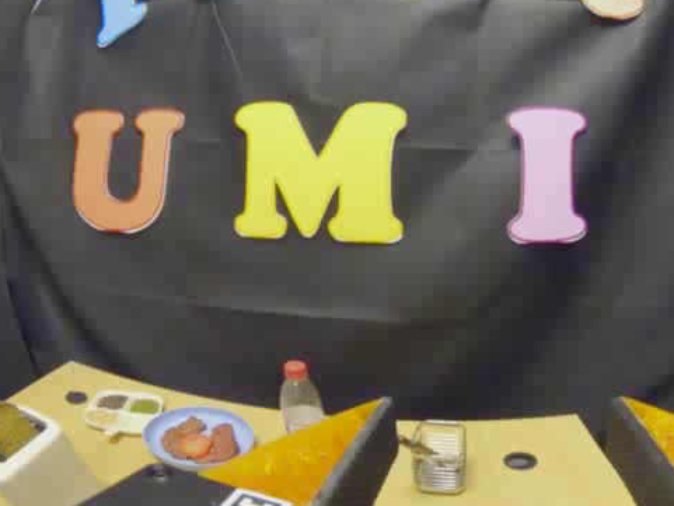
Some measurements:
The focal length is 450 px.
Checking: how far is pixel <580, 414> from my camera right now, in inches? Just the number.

34.8

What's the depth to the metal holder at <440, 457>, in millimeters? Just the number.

578

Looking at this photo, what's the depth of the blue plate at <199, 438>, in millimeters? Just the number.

715

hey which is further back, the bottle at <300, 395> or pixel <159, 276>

pixel <159, 276>

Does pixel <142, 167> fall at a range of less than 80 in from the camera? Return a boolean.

True

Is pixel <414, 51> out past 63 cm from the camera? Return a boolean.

True

